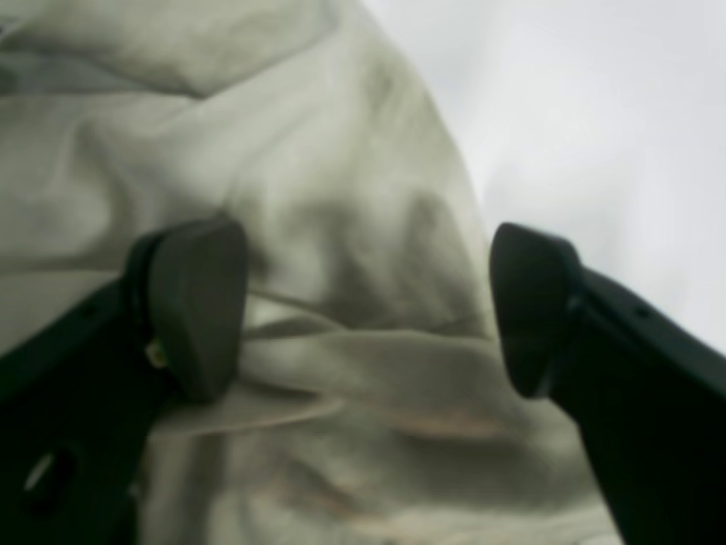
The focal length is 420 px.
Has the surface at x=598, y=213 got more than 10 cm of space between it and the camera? Yes.
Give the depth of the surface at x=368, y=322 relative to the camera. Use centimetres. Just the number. 11.5
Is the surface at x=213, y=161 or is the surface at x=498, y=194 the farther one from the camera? surface at x=498, y=194
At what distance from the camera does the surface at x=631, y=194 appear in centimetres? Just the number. 15.8
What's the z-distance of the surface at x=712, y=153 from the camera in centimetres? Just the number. 16.1
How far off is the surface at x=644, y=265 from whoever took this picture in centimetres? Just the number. 15.7
